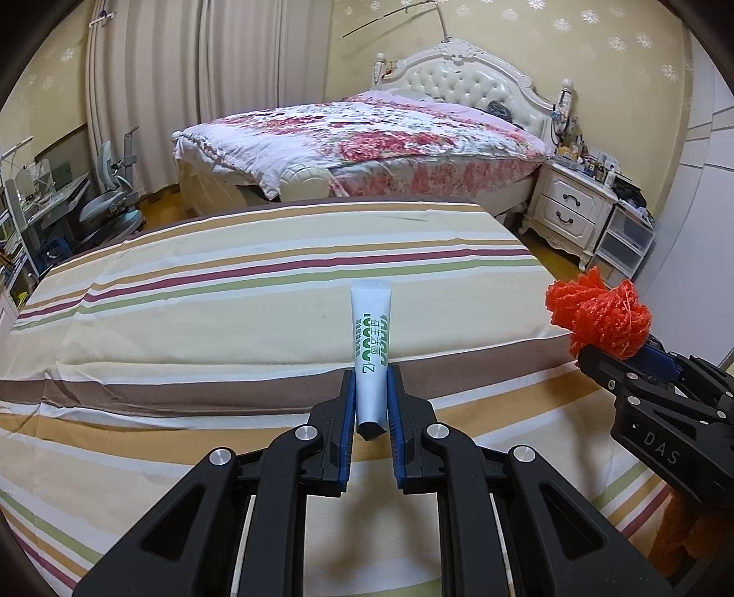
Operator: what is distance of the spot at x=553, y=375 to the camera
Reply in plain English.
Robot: The distance from the camera to the spot at x=553, y=375 is 0.178 m.
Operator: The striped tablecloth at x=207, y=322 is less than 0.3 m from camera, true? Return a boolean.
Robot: True
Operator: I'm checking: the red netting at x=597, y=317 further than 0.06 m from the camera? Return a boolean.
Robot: True
